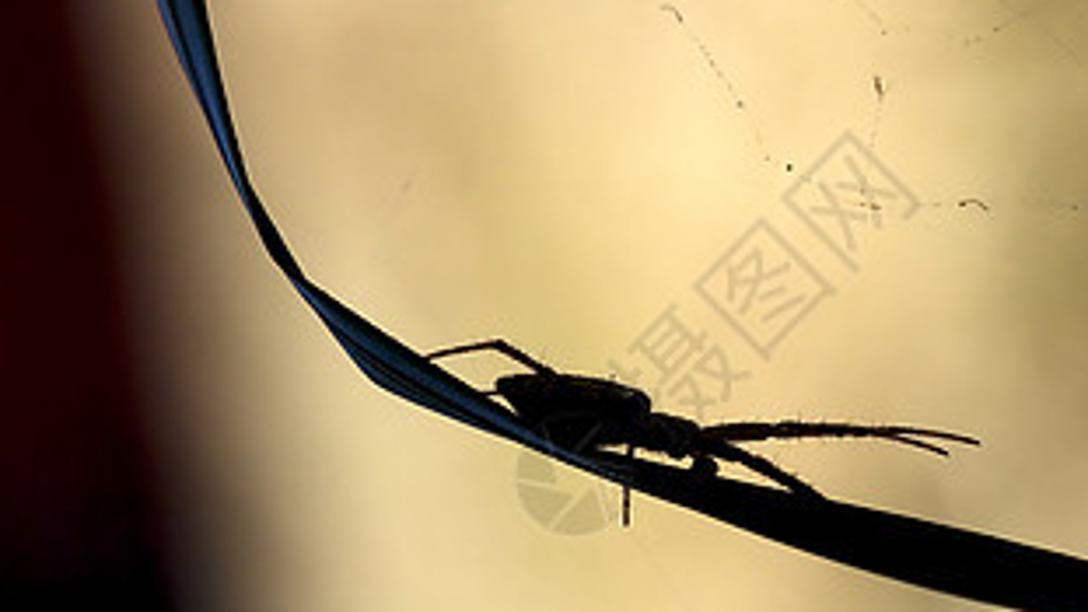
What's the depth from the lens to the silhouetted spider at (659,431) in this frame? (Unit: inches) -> 3.5 in
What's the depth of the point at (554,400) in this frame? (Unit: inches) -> 3.4 in
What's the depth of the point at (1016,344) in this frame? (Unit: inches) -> 5.2 in
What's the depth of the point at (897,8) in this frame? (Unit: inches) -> 5.1 in
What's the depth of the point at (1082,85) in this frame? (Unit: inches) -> 5.0 in
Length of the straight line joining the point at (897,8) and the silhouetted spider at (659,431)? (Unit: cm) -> 5.4 cm
